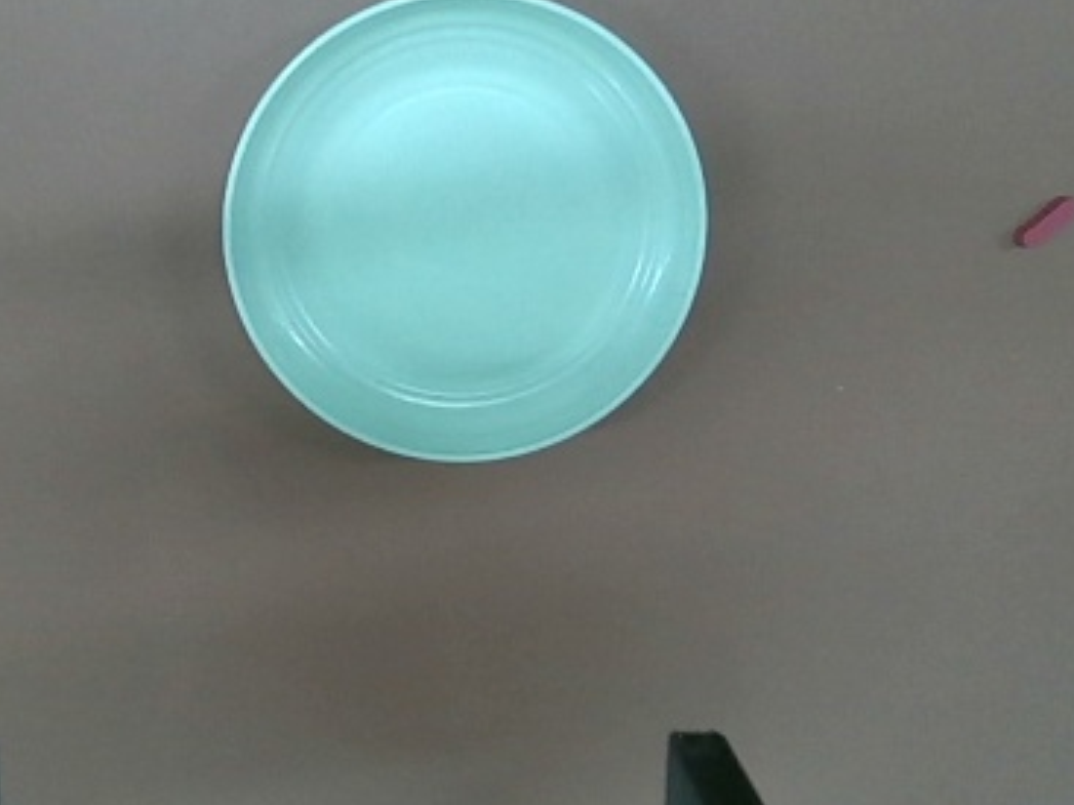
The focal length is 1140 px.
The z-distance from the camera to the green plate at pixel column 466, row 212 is 48.2 cm.
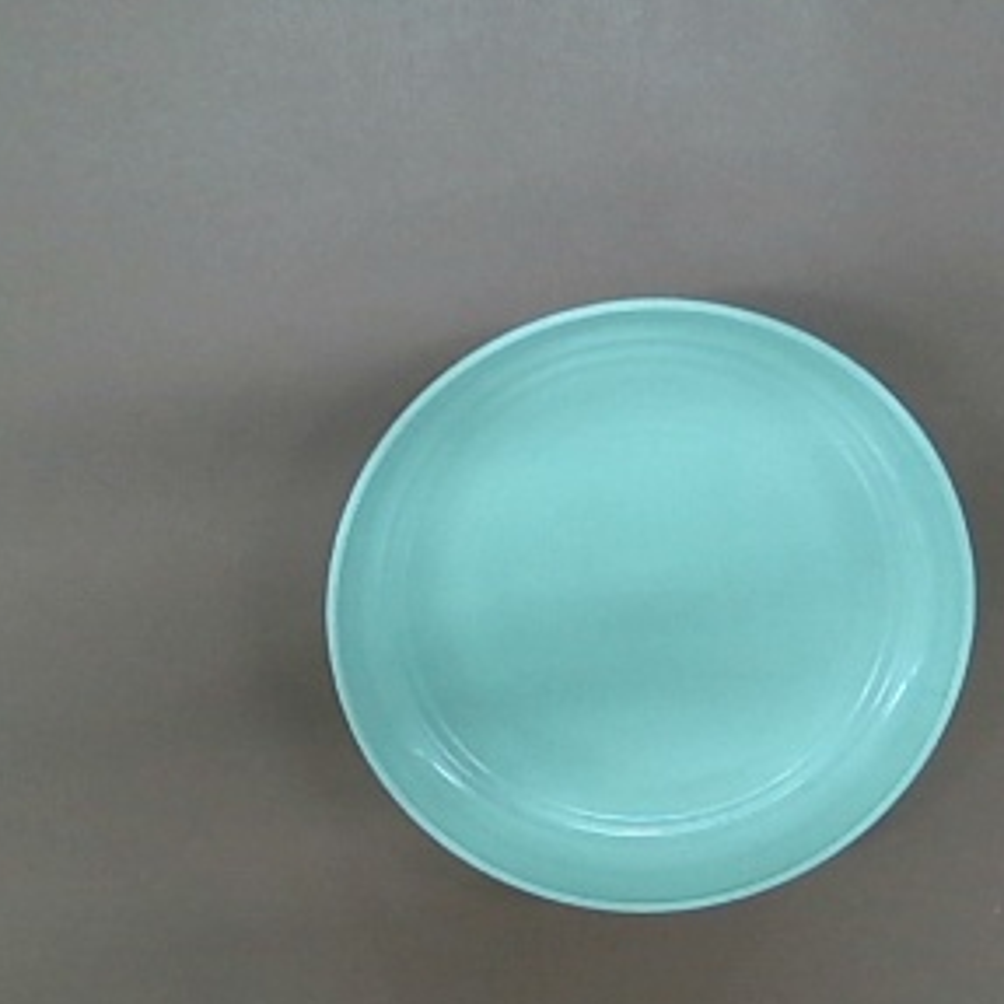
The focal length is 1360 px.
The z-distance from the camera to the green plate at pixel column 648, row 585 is 43.2 cm.
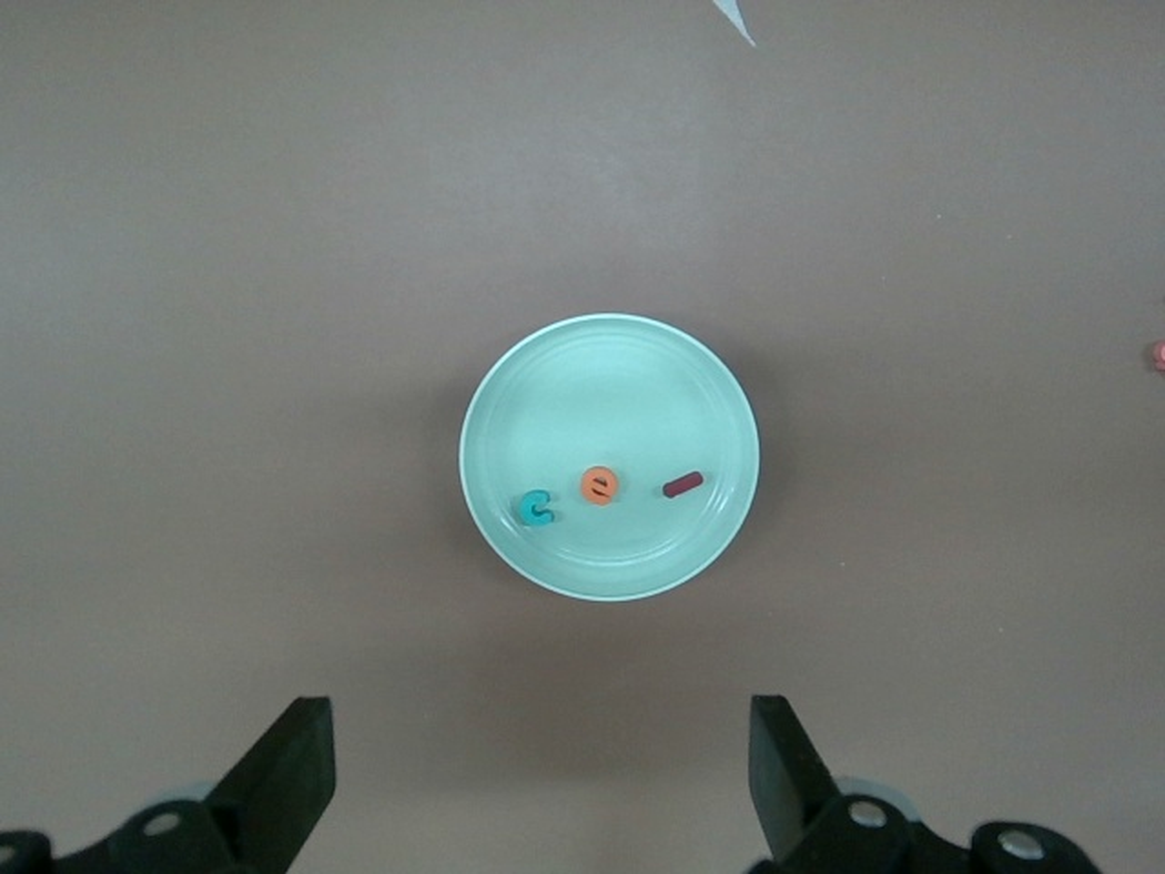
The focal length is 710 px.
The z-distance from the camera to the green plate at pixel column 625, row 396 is 47.7 cm.
